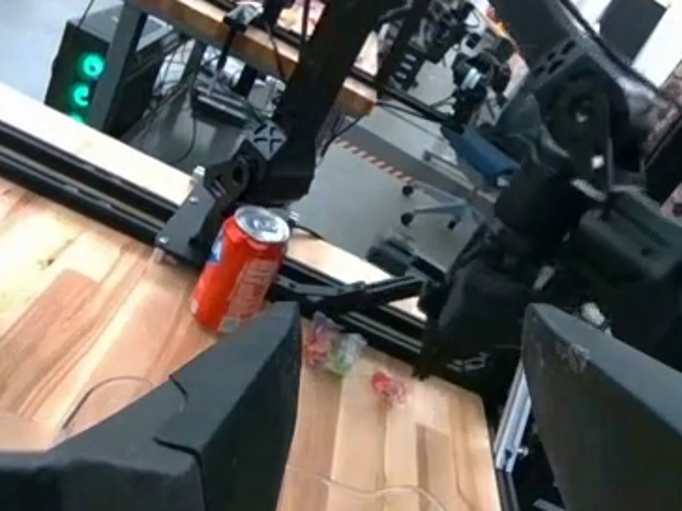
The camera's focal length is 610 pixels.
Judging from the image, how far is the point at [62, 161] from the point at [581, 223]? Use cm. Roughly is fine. 57 centimeters.
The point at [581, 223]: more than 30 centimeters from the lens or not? Yep.
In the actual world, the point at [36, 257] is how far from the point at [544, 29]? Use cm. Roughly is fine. 49 centimeters.
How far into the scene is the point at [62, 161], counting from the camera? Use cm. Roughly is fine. 70 centimeters.
